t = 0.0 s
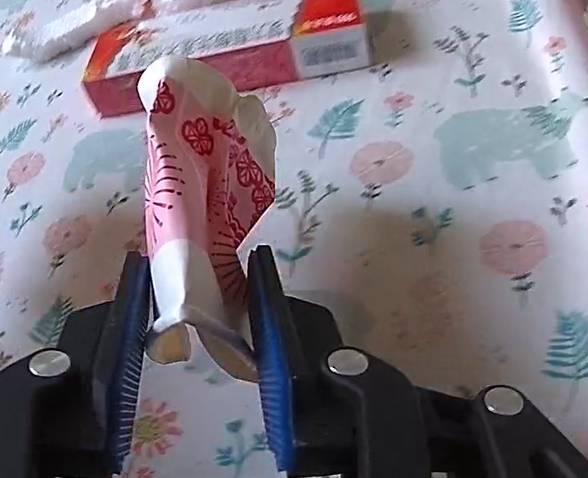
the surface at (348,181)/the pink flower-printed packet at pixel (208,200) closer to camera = pink flower-printed packet at pixel (208,200)
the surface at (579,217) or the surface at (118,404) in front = surface at (118,404)
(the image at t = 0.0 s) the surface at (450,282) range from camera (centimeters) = 16.4
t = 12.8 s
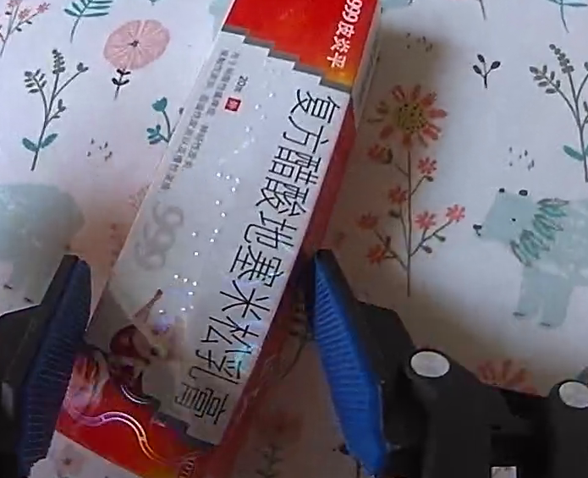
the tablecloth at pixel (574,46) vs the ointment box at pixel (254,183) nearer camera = ointment box
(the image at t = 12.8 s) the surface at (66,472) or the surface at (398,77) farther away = surface at (398,77)
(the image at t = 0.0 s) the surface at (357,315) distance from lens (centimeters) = 16.5
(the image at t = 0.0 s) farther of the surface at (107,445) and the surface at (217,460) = surface at (217,460)
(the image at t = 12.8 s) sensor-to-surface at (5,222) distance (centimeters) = 14.6
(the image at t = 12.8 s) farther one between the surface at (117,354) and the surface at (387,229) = surface at (387,229)
